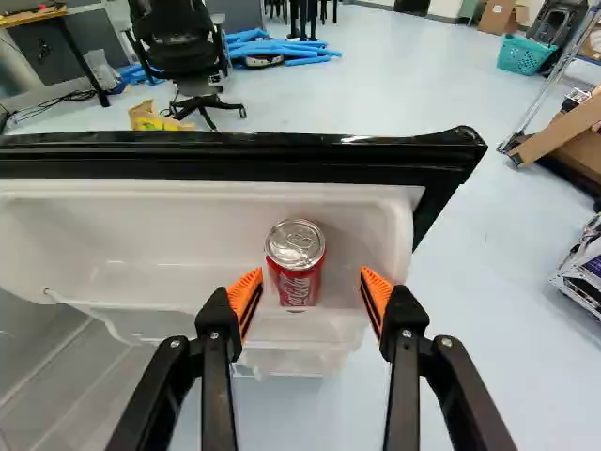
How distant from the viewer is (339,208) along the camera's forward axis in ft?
0.660

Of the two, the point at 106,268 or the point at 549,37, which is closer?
the point at 106,268

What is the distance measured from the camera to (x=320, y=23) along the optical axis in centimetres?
425.3

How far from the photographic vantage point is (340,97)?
2.191 m

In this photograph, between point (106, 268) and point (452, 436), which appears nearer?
point (452, 436)

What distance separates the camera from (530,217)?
1.229m

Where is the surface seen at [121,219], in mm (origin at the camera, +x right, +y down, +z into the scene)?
(-193, -15, 227)

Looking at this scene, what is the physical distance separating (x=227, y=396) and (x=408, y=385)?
0.251 feet

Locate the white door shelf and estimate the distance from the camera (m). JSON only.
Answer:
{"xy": [141, 235], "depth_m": 0.247}

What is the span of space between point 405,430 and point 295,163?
16.3 centimetres

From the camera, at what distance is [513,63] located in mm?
2727

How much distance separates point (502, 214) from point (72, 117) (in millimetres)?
3356

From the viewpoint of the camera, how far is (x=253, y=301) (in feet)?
0.584

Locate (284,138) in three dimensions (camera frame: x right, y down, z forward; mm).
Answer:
(-20, -73, 170)

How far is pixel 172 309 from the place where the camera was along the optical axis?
0.847ft

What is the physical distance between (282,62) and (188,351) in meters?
3.461

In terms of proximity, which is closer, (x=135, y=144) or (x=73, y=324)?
(x=135, y=144)

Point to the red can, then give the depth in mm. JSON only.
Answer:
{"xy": [298, 264], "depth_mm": 182}

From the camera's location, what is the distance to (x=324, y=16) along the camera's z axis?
14.249ft
